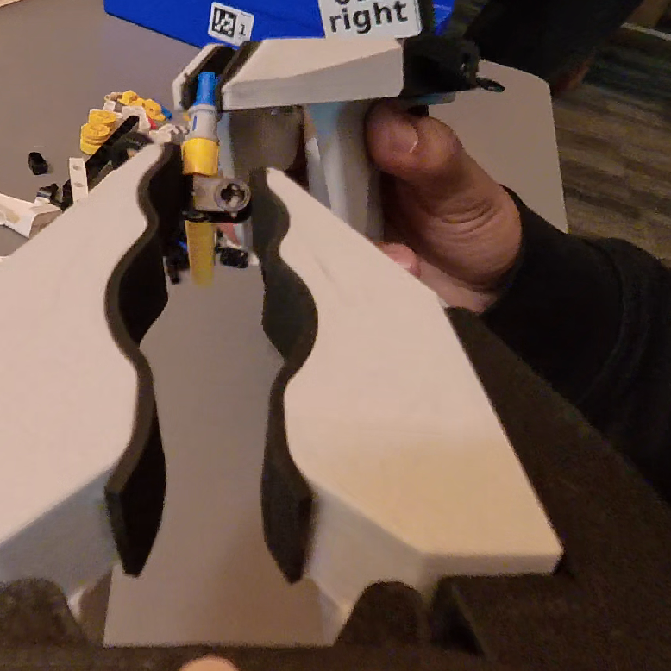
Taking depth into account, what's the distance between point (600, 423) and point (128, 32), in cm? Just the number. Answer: 48.7
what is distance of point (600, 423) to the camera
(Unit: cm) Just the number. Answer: 33.4
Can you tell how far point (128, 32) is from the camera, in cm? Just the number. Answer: 56.7
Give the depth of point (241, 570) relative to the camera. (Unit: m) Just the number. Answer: 0.253
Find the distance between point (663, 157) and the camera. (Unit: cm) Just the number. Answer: 268.7
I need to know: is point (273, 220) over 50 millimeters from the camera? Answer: Yes
